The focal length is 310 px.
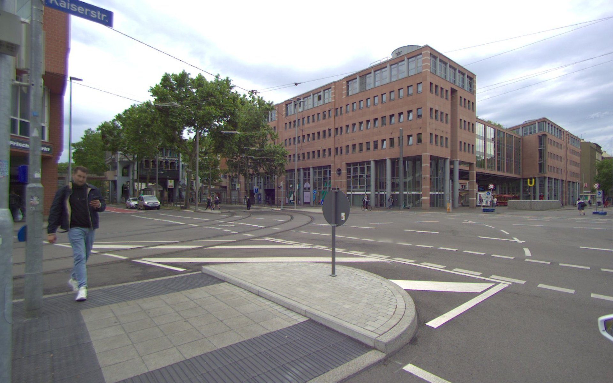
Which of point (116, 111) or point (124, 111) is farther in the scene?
point (116, 111)

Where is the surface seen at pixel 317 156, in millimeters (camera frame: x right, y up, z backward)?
(1491, 6209, -55191)

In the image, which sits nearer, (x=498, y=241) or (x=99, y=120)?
(x=498, y=241)

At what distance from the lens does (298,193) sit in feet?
199

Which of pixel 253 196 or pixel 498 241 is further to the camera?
pixel 253 196

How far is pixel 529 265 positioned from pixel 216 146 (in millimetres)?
37871

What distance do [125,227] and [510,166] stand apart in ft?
281

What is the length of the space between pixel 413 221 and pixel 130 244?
13.4 metres

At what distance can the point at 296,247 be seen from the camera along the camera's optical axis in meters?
8.62

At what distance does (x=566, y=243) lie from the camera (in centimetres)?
1001

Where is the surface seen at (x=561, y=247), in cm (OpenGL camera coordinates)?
(743, -151, -925)

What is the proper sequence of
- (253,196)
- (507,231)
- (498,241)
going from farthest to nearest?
1. (253,196)
2. (507,231)
3. (498,241)

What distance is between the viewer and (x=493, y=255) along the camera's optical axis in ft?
25.2

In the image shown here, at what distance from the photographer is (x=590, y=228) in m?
15.2

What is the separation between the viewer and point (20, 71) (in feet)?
12.1

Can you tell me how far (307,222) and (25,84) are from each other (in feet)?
44.0

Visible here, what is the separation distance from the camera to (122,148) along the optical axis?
57394mm

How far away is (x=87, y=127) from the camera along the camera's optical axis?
78.7 m

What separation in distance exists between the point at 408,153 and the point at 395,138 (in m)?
2.89

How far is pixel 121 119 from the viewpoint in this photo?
2266 inches

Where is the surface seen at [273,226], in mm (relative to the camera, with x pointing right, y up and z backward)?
(-1641, -1460, -14600)

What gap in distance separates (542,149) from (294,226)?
277ft

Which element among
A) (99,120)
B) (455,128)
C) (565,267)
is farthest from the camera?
(99,120)
